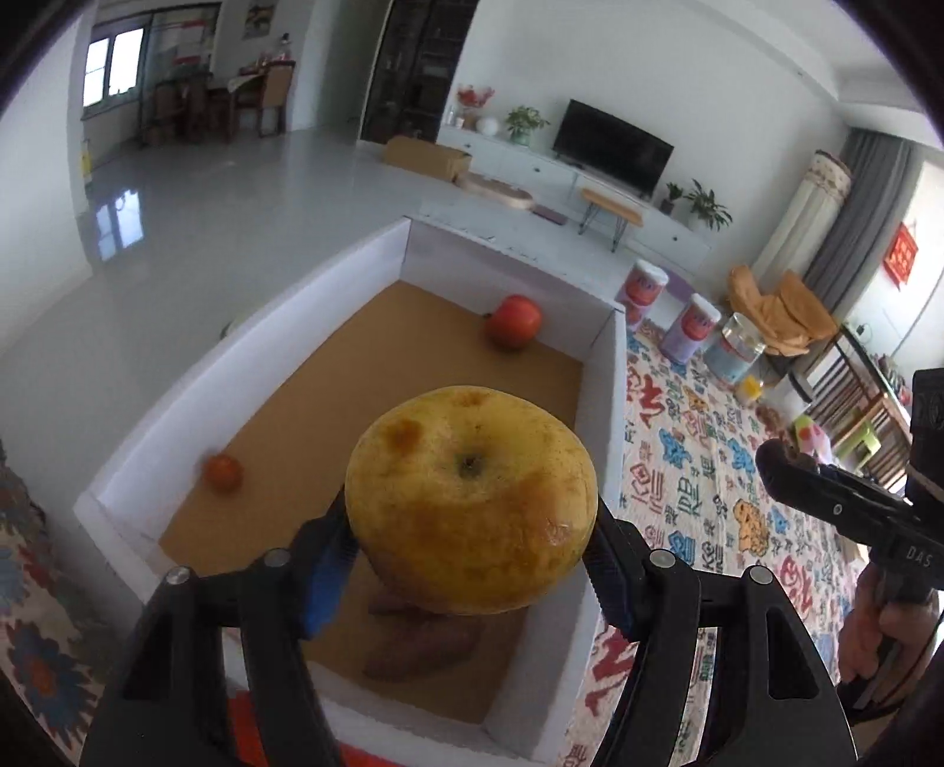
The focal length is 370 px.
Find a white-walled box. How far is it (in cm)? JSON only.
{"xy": [546, 669], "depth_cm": 16.4}
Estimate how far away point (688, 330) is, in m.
0.527
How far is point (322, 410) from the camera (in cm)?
32.3
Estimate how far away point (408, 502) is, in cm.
7.9
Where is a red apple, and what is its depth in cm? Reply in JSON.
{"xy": [513, 325], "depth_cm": 41.4}
